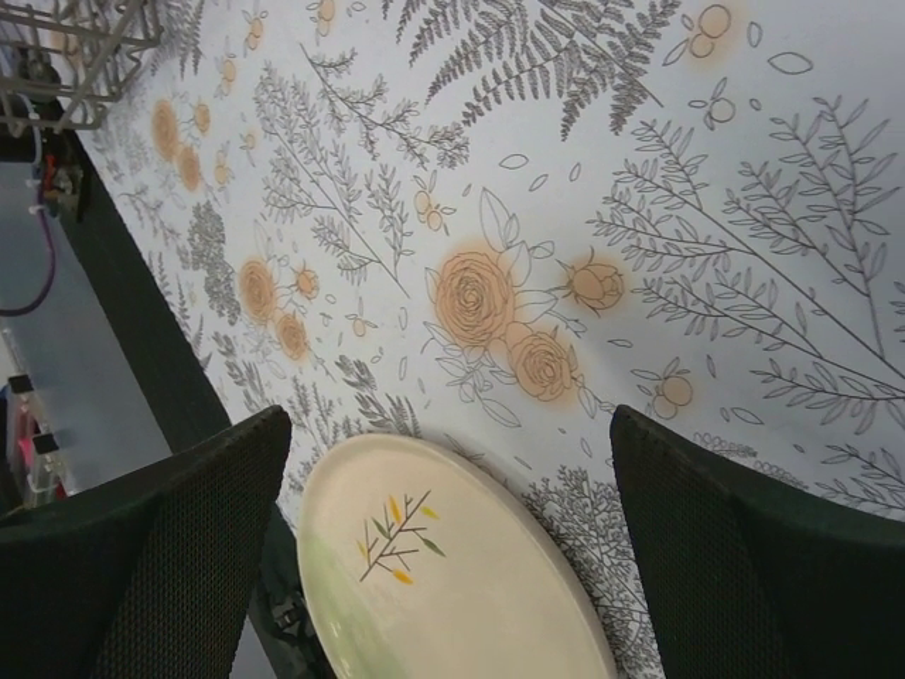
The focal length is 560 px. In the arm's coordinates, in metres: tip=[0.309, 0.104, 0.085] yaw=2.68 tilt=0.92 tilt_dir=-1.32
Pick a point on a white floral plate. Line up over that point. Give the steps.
White floral plate: pixel (434, 579)
Spot straight below the gripper: (581, 364)
Gap right in the image: about -0.070 m
Gap up in the image: about -0.118 m
Image right, in the arm's axes = (cos(yaw), sin(yaw)) = (cos(2.68), sin(2.68)) = (-0.895, 0.445)
Image up, in the arm's axes = (-sin(yaw), cos(yaw)) = (-0.445, -0.895)
Move = gap right * image right + gap up * image up = -0.070 * (-0.895, 0.445) + (-0.118) * (-0.445, -0.895) = (0.115, 0.074) m
Goal = tip + move = (0.309, 0.104) + (0.115, 0.074) = (0.424, 0.178) m
Distance to move = sqrt(0.115^2 + 0.074^2) = 0.137 m
Lined up before the move (within 0.02 m)? 0.137 >= 0.02, so no
